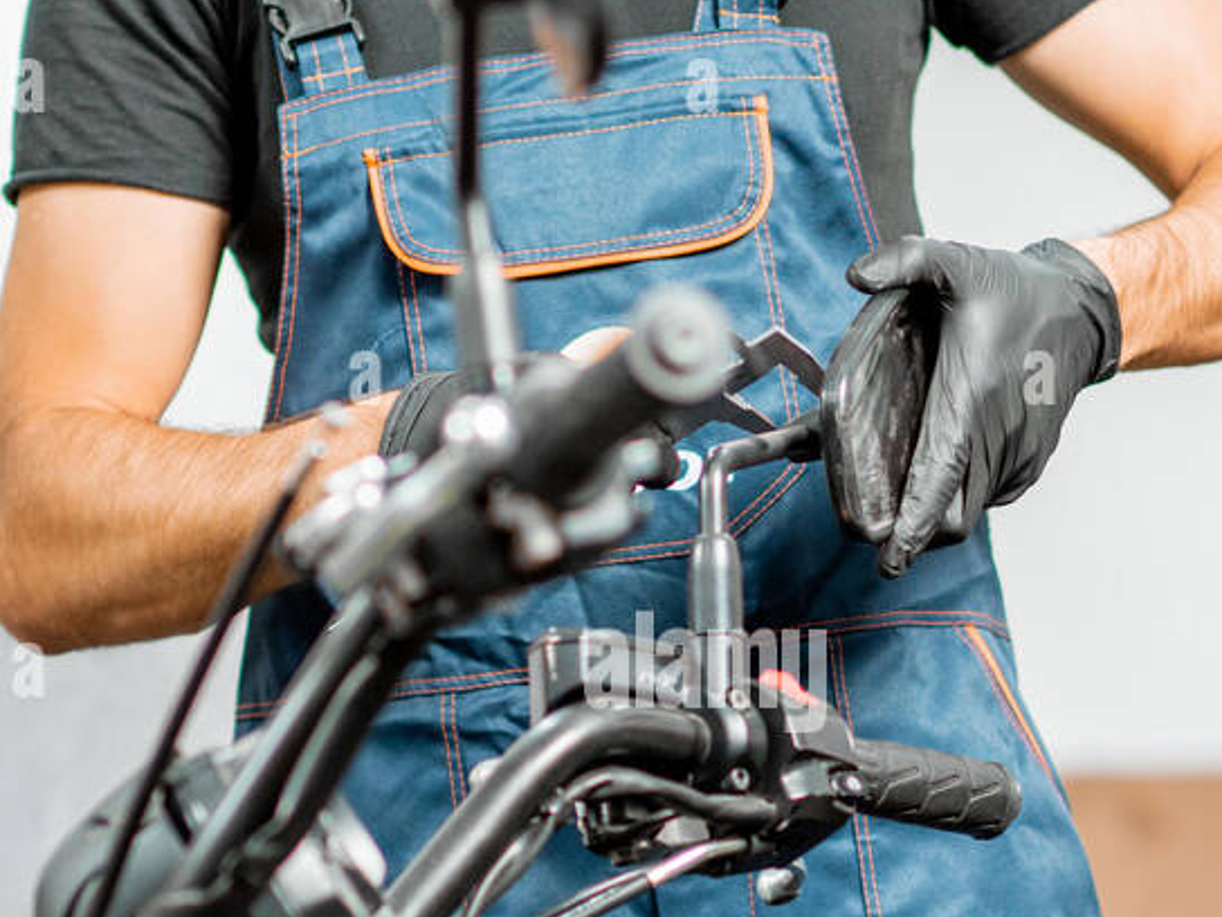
Question: Which of these is closer to the viewer: the black latex glove at (x=958, y=383) or the t-shirt sleeve at (x=131, y=21)?
Answer: black latex glove

